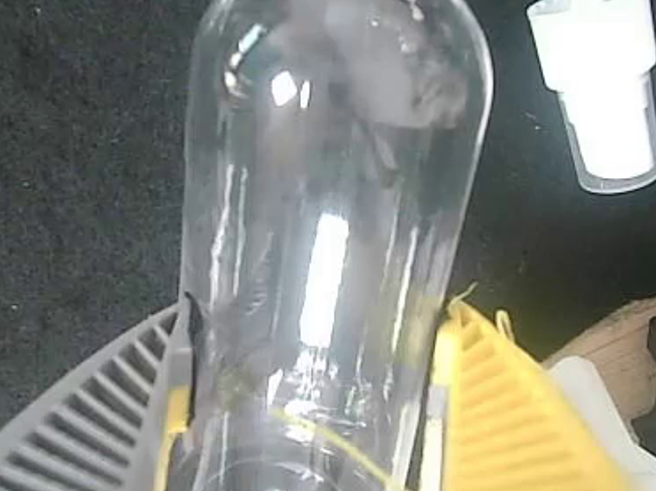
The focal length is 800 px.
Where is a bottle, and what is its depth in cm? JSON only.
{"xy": [342, 71], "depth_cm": 10.5}
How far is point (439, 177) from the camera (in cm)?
11.4
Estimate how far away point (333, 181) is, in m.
0.110
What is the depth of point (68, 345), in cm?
23.3
